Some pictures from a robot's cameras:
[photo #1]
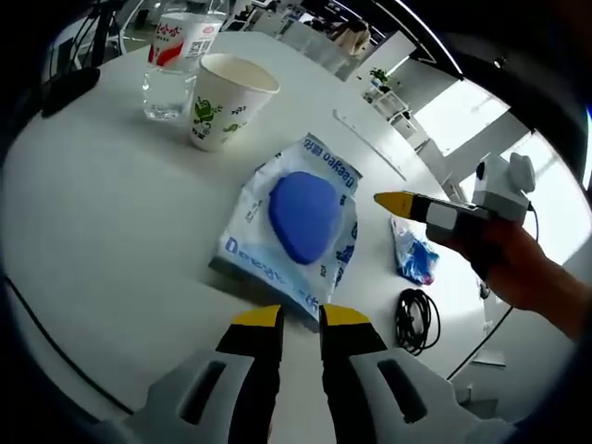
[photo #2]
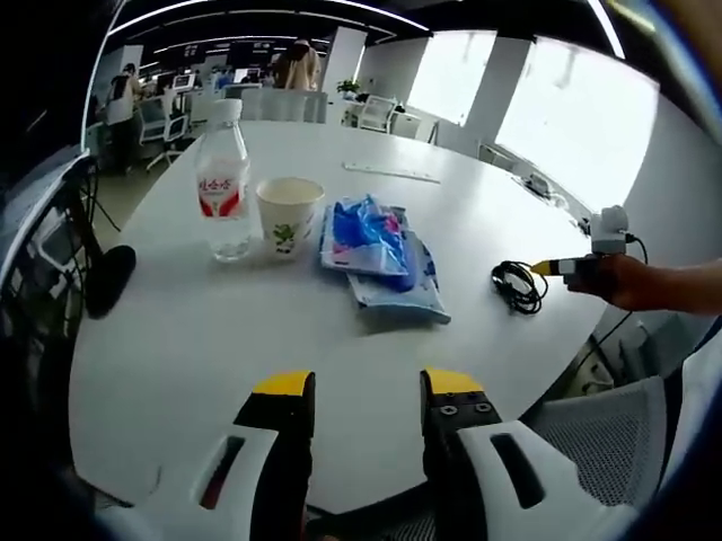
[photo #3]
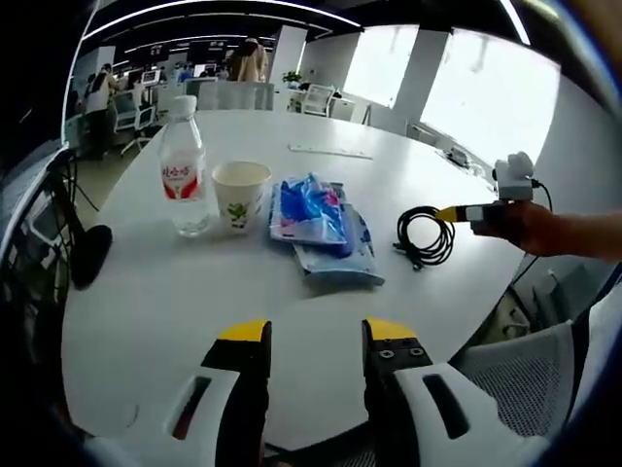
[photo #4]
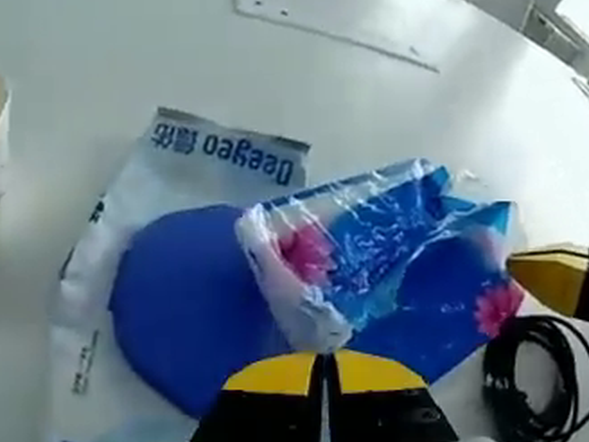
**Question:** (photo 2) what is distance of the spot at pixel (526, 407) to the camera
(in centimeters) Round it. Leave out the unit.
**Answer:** 19

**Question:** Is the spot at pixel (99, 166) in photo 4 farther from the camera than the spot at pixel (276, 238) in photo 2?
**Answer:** nope

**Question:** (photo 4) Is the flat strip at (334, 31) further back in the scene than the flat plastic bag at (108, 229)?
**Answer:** yep

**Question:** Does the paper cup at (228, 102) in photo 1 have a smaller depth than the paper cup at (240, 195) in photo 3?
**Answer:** yep

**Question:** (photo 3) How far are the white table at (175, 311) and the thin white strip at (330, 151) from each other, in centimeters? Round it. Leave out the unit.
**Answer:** 58

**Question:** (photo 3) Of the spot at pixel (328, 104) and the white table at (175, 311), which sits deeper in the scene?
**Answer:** spot at pixel (328, 104)

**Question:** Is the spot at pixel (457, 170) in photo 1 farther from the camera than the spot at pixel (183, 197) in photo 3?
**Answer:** yep

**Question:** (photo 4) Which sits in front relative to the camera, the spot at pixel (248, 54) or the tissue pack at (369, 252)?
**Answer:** tissue pack at (369, 252)

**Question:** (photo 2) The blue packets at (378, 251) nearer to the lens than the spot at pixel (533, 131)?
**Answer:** yep

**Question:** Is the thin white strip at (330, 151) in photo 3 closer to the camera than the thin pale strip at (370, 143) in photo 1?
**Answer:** nope

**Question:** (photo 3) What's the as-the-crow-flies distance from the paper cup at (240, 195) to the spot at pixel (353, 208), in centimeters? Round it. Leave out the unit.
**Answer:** 20

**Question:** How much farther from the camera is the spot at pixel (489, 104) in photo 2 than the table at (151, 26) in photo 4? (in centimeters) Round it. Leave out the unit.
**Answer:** 204

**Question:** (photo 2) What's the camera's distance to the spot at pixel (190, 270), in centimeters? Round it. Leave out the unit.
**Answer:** 22

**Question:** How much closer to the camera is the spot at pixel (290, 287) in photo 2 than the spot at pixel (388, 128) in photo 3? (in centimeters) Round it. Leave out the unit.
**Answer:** 276

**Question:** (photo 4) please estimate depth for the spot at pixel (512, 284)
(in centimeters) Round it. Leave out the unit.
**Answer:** 18

